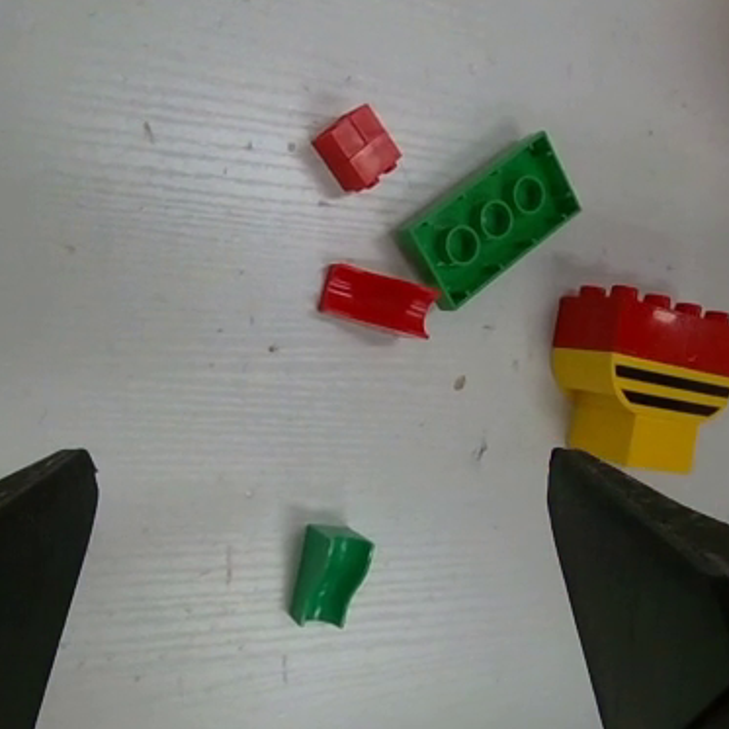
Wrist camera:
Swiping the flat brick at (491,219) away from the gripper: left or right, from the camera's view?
right
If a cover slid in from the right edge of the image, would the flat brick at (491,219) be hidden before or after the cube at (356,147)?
before
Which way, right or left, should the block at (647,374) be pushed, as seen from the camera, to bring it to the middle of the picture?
left
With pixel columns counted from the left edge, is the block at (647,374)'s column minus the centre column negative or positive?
positive
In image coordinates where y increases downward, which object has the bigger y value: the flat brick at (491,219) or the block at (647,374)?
the block
